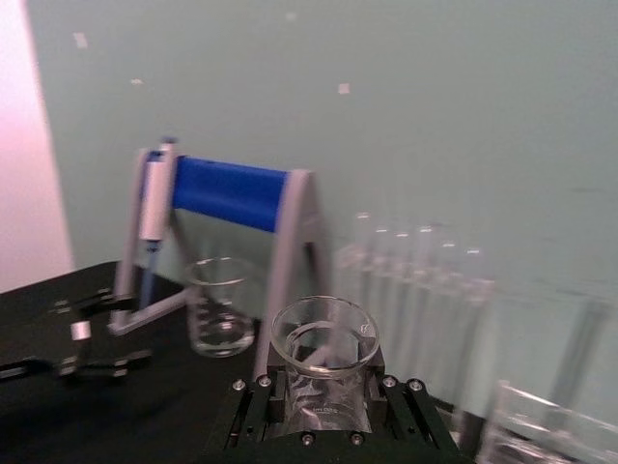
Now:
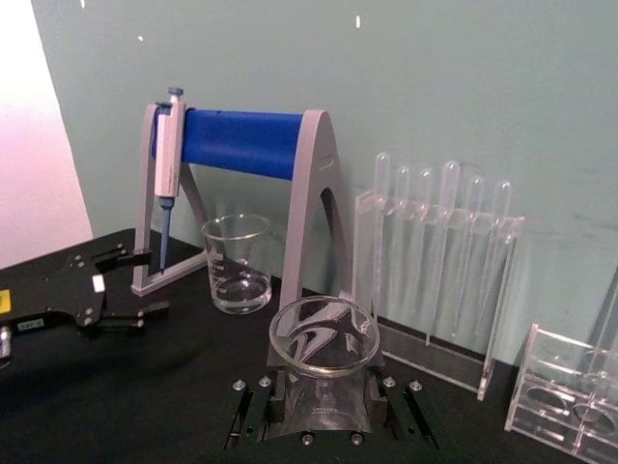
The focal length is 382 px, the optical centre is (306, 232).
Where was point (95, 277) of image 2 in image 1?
[77, 324]
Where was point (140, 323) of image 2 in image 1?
[122, 372]
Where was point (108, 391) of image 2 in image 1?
[82, 438]
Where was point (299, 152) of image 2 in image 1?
[285, 208]
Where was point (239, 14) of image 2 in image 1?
[234, 71]
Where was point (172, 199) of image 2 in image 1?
[158, 242]
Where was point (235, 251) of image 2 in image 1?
[217, 292]
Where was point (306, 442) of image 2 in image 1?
on the gripper
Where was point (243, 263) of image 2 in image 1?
[225, 304]
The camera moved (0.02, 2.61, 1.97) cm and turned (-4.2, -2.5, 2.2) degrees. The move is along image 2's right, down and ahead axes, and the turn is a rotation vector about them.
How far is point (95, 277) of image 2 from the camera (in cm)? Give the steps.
Same point in image 1: (77, 324)
Lens distortion: small
With the camera's turn undone = (77, 324) rotated by (4.2, 2.5, -2.2) degrees = (105, 301)
Parallax in y = 301 - 277 = 24 px
Pixels from centre = 301 - 232 = 69 px
Depth = (focal length * move down - pixels from centre * move ahead) / parallax = (382 * 2.61 - 69 * 1.97) / 24 = (997.02 - 135.93) / 24 = 861.09 / 24 = 35.9 cm
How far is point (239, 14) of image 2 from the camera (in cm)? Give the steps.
Same point in image 1: (234, 71)
Lens distortion: small
With the camera's turn undone = (234, 71) rotated by (4.2, 2.5, -2.2) degrees = (242, 41)
Parallax in y = 41 - 14 = 27 px
Pixels from centre = 41 - 232 = -191 px
Depth = (focal length * move down - pixels from centre * move ahead) / parallax = (382 * 2.61 - (-191) * 1.97) / 27 = (997.02 - (-376.27)) / 27 = 1373.29 / 27 = 50.9 cm
